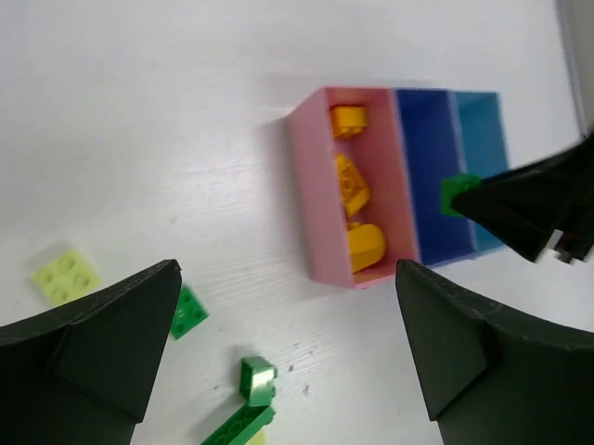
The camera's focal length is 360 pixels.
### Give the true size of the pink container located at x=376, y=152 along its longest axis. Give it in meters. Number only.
0.167

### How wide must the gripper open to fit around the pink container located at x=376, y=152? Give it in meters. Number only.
0.098

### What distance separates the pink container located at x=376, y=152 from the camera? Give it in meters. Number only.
0.349

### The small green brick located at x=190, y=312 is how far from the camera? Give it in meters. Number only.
0.285

